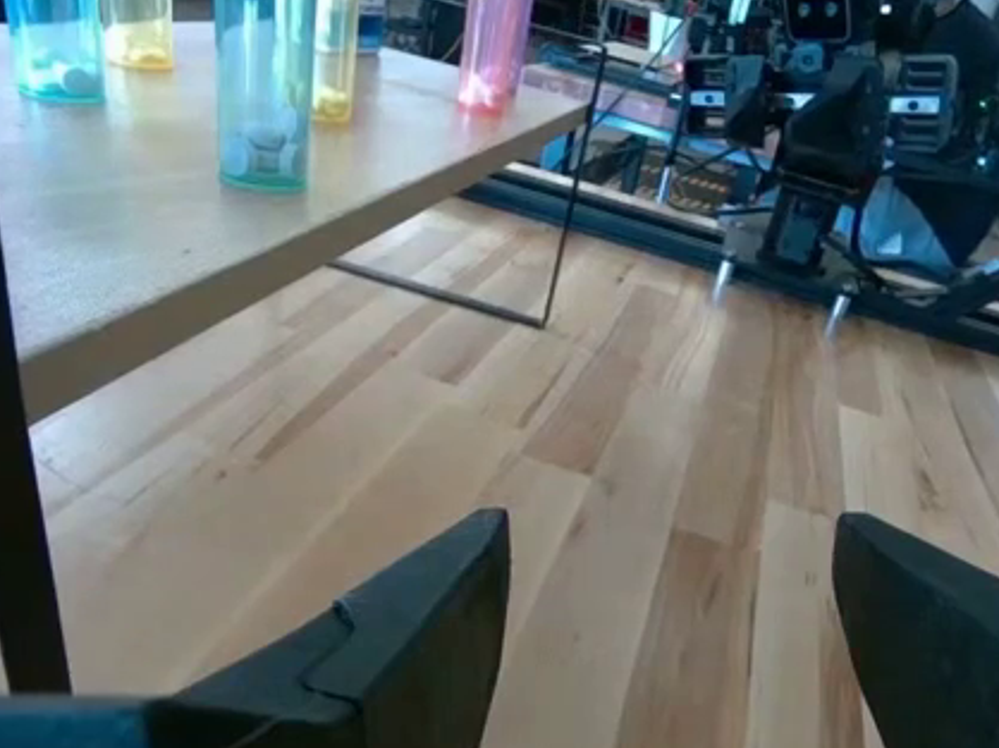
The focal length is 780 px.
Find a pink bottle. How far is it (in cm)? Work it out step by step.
Position in the image: (493, 29)
Edges: (465, 40), (524, 47)
Apparent size = sqrt((524 - 465)^2 + (47 - 40)^2) = 59 px
Actual size ≈ 2.7 cm
Depth = focal length * actual size / apparent size = 780 * 2.7 / 59 = 35.7 cm
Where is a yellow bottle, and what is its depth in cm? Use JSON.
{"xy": [142, 53], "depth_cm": 28.9}
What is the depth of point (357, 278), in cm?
52.4
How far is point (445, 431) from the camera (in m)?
0.39
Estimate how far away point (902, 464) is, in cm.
47.2
